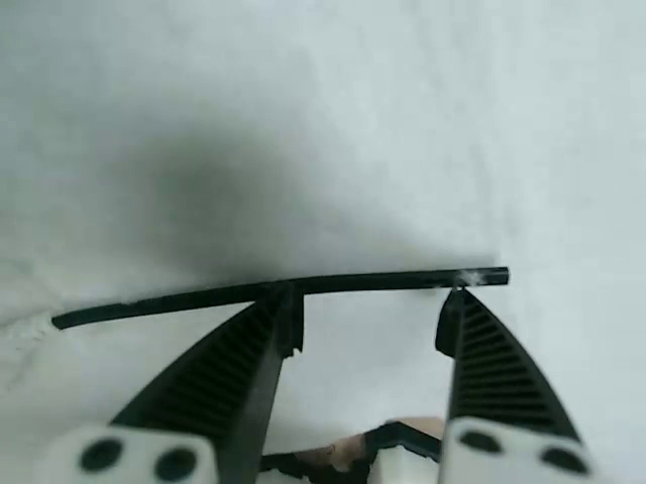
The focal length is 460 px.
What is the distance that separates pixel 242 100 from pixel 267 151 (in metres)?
0.014

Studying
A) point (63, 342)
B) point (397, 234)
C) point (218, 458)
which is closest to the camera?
point (218, 458)

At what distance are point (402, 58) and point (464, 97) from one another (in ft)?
0.054

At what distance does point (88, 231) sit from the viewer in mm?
131

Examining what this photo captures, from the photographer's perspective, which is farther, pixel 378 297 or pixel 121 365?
pixel 121 365

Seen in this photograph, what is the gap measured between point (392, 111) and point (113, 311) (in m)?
0.112

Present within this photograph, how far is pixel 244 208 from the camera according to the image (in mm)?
122

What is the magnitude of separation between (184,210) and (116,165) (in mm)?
20

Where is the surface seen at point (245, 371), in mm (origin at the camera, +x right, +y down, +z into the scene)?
(-15, 29, 97)

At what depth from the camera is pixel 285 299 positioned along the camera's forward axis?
0.409 feet

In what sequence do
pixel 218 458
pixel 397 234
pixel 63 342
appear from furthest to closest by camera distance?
pixel 63 342 → pixel 397 234 → pixel 218 458

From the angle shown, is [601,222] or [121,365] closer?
[601,222]

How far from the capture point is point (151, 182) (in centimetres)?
11.9

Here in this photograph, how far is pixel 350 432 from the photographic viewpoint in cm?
19.3

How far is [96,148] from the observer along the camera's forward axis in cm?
11.3

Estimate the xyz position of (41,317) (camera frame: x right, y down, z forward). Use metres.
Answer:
(-0.095, 0.028, 0.158)

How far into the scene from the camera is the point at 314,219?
12.3 centimetres

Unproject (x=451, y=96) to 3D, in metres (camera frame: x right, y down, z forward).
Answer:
(0.029, -0.030, 0.099)

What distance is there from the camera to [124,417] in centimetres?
8.2

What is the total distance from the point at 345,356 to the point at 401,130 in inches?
3.43

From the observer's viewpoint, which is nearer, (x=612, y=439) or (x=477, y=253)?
(x=477, y=253)

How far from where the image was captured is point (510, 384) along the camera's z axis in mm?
90

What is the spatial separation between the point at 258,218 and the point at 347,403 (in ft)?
0.308
